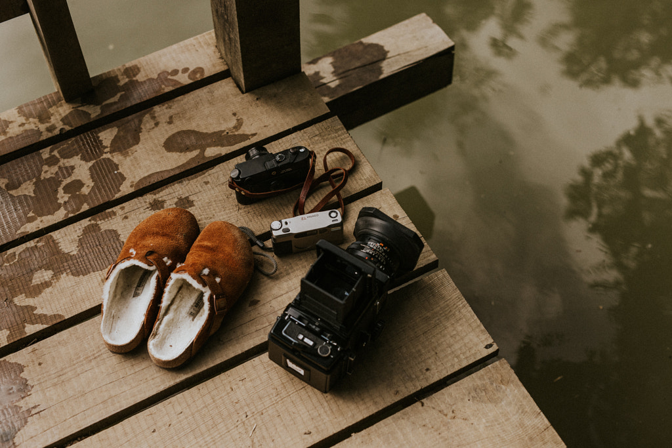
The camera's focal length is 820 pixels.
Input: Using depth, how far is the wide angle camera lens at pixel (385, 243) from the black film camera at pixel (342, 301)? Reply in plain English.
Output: Somewhere around 12.2 centimeters.
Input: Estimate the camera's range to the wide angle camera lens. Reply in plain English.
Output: It's about 108.8 centimeters away.
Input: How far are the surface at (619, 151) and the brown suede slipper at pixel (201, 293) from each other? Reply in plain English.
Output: Looks like 93.9 centimeters.
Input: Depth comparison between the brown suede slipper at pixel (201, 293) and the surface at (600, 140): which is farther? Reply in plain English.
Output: The more distant is the surface at (600, 140).
